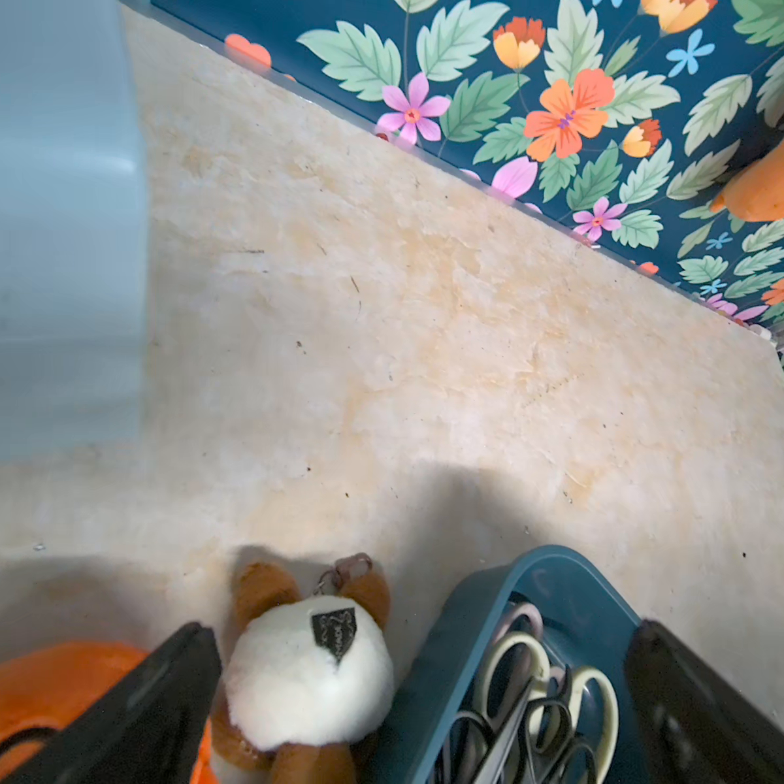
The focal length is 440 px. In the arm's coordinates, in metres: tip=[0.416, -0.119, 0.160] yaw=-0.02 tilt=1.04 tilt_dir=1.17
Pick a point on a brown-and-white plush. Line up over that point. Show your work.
Brown-and-white plush: at (309, 669)
Spot straight below the gripper: (285, 635)
Gap right in the picture ~ 0.010 m
Gap up in the picture ~ -0.012 m
Picture right, in the arm's axes = (cos(yaw), sin(yaw)) = (cos(-0.02), sin(-0.02)) = (1.000, -0.020)
Picture up, in the arm's axes = (-sin(yaw), cos(yaw)) = (0.020, 1.000)
Move = gap right * picture right + gap up * picture up = 0.010 * (1.000, -0.020) + (-0.012) * (0.020, 1.000) = (0.010, -0.012) m
Goal = tip + move = (0.416, -0.119) + (0.010, -0.012) = (0.426, -0.131) m
Distance to move = sqrt(0.010**2 + (-0.012)**2) = 0.016 m
Lined up already (within 0.02 m)? 0.016 < 0.02, so yes
